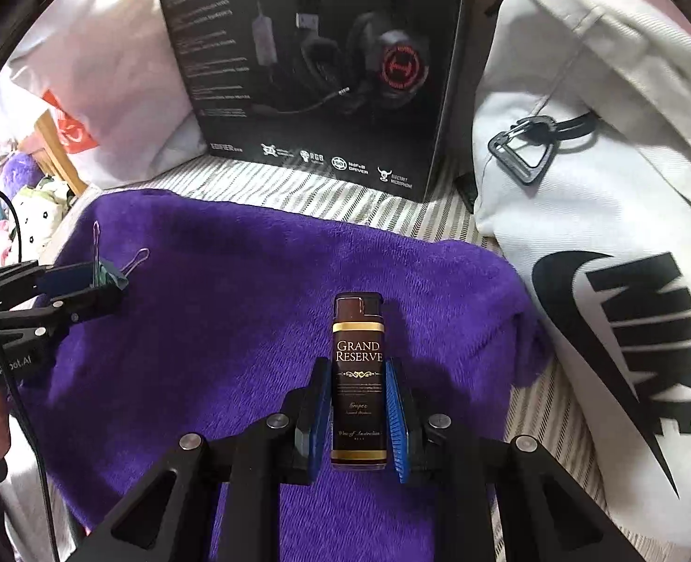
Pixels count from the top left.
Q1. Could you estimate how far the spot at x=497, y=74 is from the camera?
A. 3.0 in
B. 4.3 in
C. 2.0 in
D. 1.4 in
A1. B.

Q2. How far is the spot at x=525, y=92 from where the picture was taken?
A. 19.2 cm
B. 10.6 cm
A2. B.

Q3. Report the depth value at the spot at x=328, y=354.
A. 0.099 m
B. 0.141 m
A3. B.

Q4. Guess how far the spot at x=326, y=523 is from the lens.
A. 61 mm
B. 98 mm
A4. B.

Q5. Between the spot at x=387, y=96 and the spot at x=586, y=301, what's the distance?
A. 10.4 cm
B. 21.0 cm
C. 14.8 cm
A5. C.

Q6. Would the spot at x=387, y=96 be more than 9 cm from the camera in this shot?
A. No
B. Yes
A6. B.

